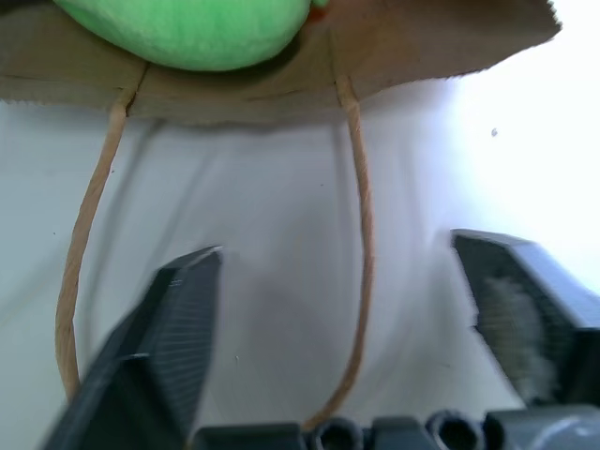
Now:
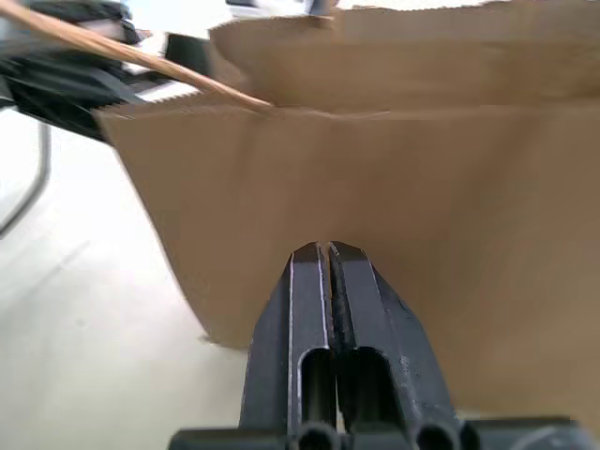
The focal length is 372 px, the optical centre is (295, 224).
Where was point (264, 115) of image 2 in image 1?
moved
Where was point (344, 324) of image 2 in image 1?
on the gripper
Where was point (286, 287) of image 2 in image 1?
on the gripper
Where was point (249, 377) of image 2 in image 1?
on the gripper
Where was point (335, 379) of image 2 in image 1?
on the gripper
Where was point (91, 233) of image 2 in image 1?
out of view
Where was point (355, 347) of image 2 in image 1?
on the gripper
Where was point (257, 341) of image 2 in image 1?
on the gripper
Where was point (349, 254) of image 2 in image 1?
on the gripper
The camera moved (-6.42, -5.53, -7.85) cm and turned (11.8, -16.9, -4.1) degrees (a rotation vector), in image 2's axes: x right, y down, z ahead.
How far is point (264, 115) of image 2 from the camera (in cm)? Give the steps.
Same point in image 1: it moved, so can't triangulate
Depth by eye ≈ 9.2 cm
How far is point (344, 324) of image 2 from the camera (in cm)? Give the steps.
Same point in image 1: it moves with the camera, so can't triangulate
Depth by eye ≈ 6.7 cm
